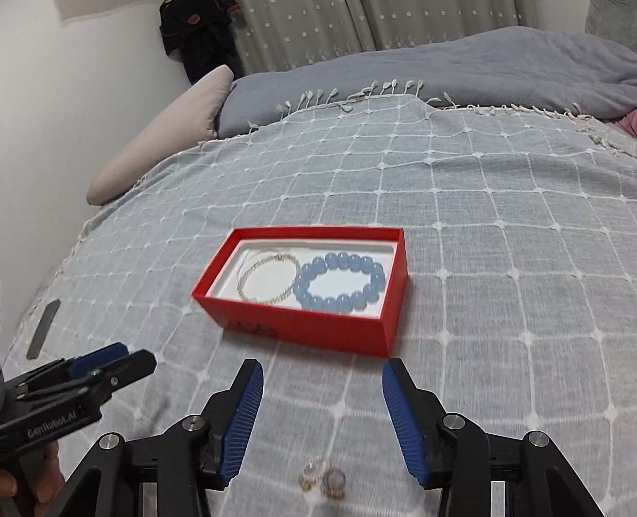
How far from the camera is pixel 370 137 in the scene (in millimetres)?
532

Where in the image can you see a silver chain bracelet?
[269, 278]

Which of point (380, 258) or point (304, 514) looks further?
point (380, 258)

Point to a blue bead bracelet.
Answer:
(341, 283)

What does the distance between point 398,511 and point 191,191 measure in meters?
0.662

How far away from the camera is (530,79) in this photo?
53.5 centimetres

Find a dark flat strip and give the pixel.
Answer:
[44,329]

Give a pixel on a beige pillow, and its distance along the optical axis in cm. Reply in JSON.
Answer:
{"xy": [163, 137], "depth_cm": 81.4}

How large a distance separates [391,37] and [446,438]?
2.340m

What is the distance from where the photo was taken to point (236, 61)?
1973 millimetres

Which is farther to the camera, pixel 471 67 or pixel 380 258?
pixel 471 67

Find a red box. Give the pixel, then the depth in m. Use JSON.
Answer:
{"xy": [323, 326], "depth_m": 0.216}

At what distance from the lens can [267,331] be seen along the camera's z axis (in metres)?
0.259

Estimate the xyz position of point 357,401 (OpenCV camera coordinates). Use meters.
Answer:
(0.029, 0.107, 0.204)

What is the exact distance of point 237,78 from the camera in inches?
79.88

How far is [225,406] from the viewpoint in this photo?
0.084 metres

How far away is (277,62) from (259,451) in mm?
2446

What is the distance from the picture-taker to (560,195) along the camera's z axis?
283mm

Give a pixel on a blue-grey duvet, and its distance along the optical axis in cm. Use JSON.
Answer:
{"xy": [444, 65], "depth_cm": 72.4}

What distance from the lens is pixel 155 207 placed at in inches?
24.44

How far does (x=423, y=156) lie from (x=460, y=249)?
204mm

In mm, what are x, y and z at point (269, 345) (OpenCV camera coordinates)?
(-46, 80, 267)

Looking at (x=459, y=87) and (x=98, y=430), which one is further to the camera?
(x=459, y=87)
